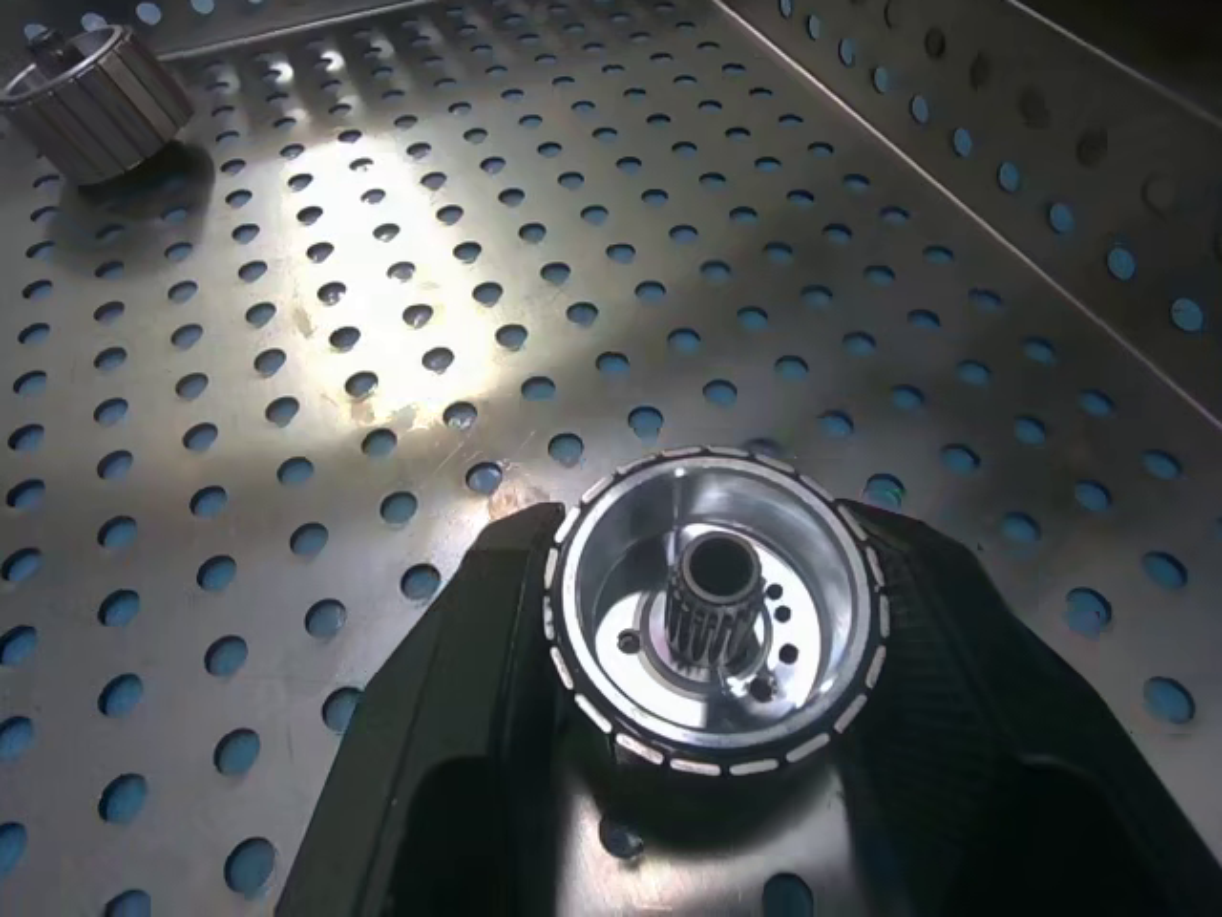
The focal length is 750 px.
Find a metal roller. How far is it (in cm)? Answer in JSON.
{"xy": [96, 100], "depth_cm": 16.3}
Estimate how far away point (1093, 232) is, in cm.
13.7
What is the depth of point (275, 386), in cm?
13.8
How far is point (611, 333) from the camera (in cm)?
14.1
